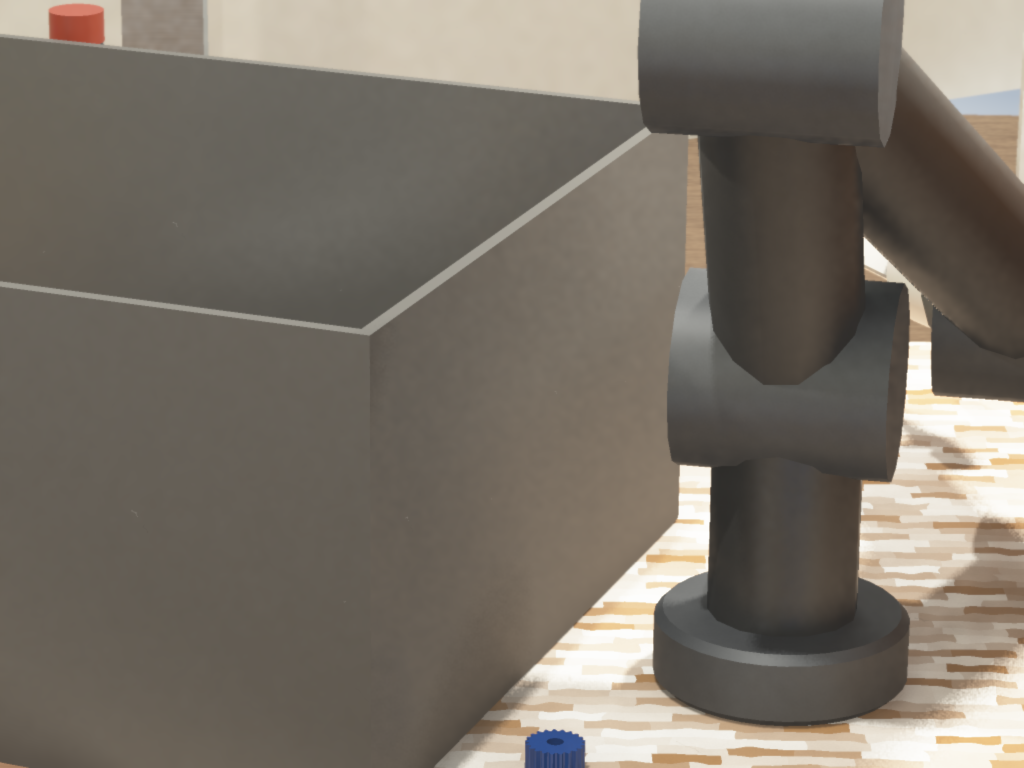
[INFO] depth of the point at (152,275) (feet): 6.4
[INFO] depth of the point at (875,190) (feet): 5.1
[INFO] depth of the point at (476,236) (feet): 6.1
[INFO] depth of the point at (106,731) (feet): 5.1
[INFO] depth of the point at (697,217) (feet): 18.3
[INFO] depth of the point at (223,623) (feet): 5.0
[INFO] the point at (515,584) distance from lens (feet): 5.4
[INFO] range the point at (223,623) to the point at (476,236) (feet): 1.3
